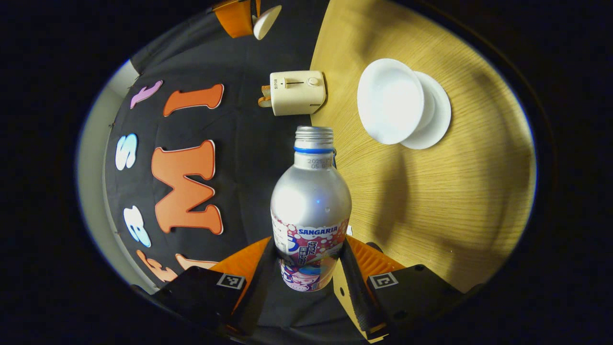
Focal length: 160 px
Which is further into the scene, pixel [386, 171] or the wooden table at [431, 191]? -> Pixel [386, 171]
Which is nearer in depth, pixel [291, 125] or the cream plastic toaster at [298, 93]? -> The cream plastic toaster at [298, 93]
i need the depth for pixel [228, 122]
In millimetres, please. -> 498 mm
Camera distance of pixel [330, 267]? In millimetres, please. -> 113 mm
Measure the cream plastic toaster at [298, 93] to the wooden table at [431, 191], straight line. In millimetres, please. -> 411 mm
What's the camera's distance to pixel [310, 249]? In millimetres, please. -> 95 mm
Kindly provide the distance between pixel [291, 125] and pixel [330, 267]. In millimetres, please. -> 568 mm
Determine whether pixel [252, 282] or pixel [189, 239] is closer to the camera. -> Pixel [252, 282]
